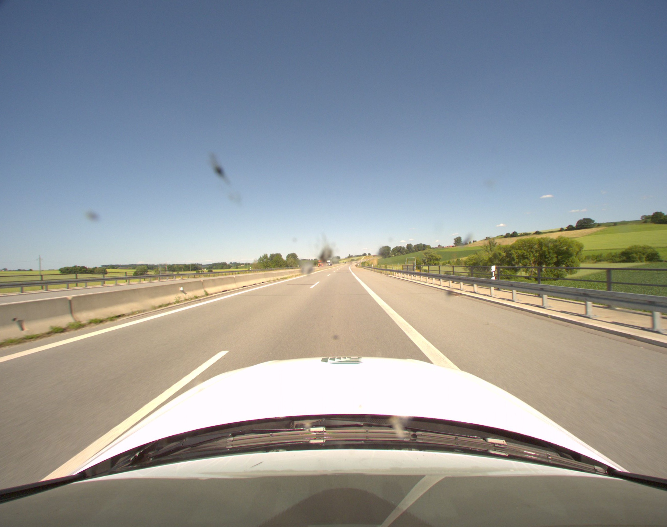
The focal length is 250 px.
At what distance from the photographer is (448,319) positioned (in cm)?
676

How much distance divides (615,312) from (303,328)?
7.94 meters

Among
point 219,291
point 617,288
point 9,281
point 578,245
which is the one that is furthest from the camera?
point 578,245

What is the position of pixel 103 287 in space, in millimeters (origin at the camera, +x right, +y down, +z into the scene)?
(-20203, 2148, 21489)

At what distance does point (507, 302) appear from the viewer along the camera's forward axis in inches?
337

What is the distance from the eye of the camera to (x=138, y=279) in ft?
84.1

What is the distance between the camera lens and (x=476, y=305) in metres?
8.75

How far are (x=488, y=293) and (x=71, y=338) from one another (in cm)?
1359

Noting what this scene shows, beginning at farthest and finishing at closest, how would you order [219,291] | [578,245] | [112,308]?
[578,245] → [219,291] → [112,308]

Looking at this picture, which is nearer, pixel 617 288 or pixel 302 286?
pixel 617 288

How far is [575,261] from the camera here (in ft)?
231

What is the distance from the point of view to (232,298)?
11930 millimetres

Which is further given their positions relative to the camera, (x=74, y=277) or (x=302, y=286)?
(x=74, y=277)

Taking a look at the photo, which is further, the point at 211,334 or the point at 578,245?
the point at 578,245

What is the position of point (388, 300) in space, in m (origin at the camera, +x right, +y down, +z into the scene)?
(2.07, 1.57, 10.18)

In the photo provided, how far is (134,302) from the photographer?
836 cm

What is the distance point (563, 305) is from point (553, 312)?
46.6 inches

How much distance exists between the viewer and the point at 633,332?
15.8ft

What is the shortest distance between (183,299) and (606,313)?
14.1 m

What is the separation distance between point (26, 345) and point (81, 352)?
5.80 feet

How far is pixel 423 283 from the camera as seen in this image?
17287 millimetres

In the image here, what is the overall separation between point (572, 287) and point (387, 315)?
192 inches

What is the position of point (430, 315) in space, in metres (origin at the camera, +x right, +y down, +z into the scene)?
(2.69, 1.53, 7.27)
